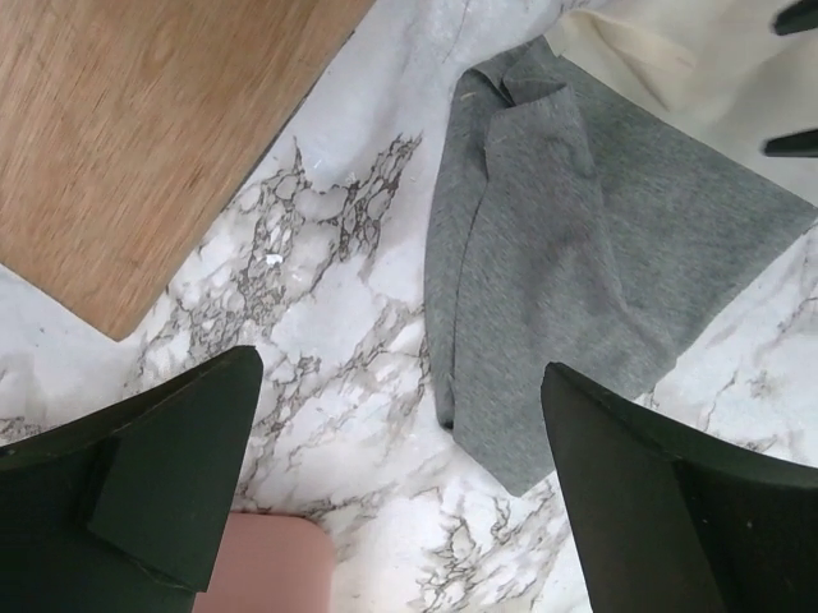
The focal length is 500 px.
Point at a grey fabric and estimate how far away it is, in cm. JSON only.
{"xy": [594, 235], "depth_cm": 21.4}
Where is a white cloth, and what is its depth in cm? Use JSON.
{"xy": [706, 64], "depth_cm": 23.0}
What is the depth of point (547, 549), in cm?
30.9
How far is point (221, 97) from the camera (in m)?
0.213
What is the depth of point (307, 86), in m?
0.217
